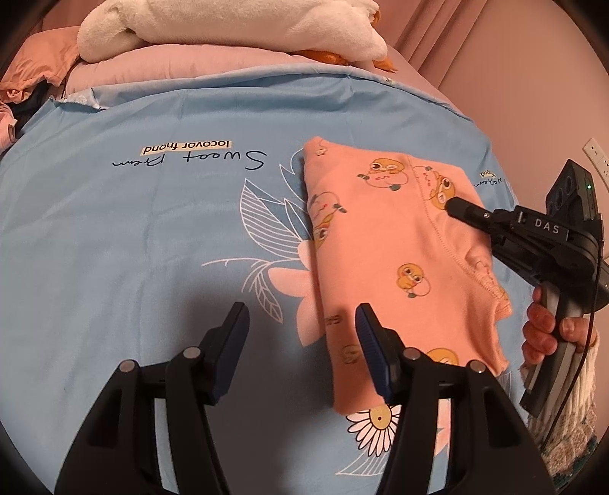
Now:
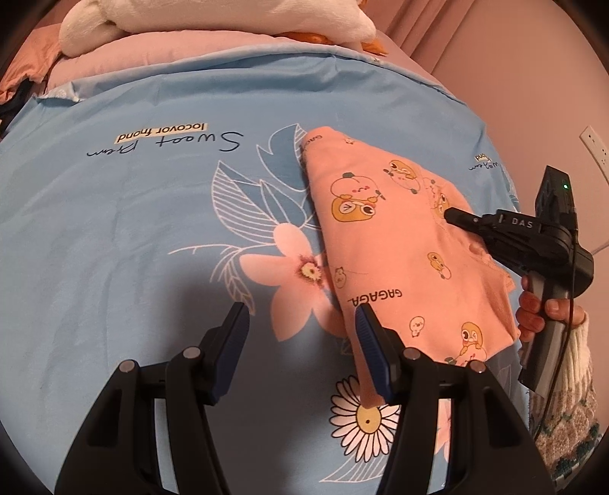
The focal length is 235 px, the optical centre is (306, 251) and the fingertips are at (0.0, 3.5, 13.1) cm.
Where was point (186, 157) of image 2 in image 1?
[214, 175]
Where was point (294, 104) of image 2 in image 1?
[312, 124]
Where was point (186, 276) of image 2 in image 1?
[218, 287]
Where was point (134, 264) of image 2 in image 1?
[167, 275]
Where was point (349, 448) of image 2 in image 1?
[362, 443]
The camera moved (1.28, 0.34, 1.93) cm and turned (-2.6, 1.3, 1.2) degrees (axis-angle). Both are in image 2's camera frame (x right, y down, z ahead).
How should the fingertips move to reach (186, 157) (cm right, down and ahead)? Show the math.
In image 1: (214, 175)
Lens distortion: too large to triangulate
Estimated depth: about 17.6 cm
Right of the camera: about -10.6 cm
Down from the camera: about -8.3 cm
Offset = (right, down, depth) - fingertips = (-10.6, -8.3, 17.6) - (0.0, 3.5, 13.1) = (-10.6, -11.8, 4.5) cm
Between the fingers? no
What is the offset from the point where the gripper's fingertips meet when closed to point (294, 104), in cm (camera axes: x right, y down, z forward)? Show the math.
In image 1: (312, 124)
Lens distortion: too large to triangulate
Estimated depth: about 25.1 cm
Right of the camera: about -1.6 cm
Down from the camera: about -18.3 cm
Offset = (right, down, depth) - fingertips = (-1.6, -18.3, 25.1) - (0.0, 3.5, 13.1) = (-1.6, -21.8, 12.0) cm
Between the fingers? no
